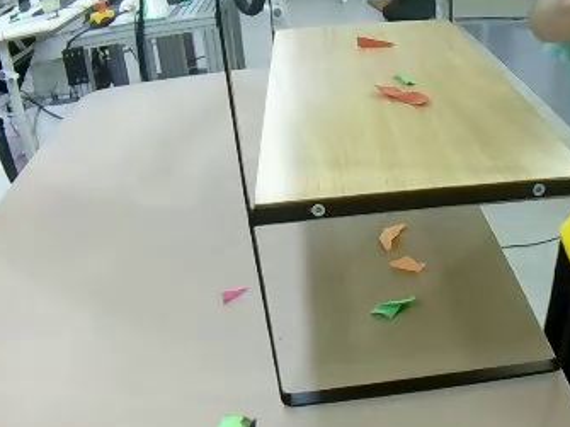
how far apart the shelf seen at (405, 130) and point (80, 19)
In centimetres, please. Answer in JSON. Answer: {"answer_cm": 218.8}
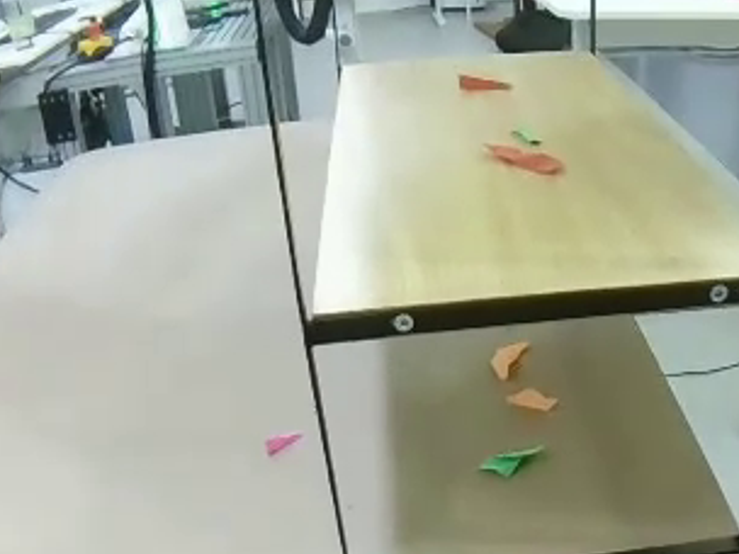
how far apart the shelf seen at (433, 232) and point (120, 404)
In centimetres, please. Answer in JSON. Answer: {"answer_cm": 36.3}
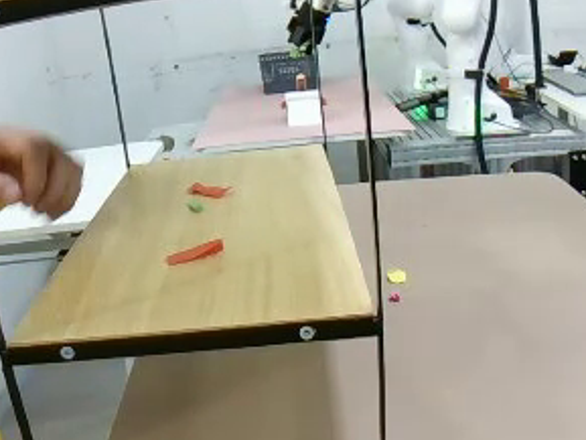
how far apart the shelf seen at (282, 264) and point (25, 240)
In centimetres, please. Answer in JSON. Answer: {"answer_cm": 84.2}
